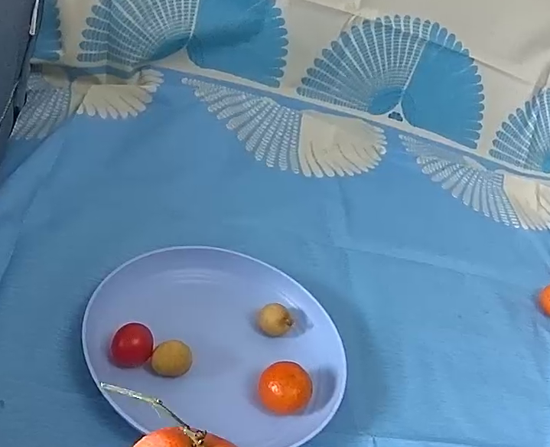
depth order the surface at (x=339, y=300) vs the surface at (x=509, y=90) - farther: The surface at (x=509, y=90)
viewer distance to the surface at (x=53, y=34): 24 in
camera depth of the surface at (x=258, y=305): 18 in
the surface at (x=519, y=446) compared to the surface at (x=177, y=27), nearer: The surface at (x=519, y=446)
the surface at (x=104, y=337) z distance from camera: 15 in
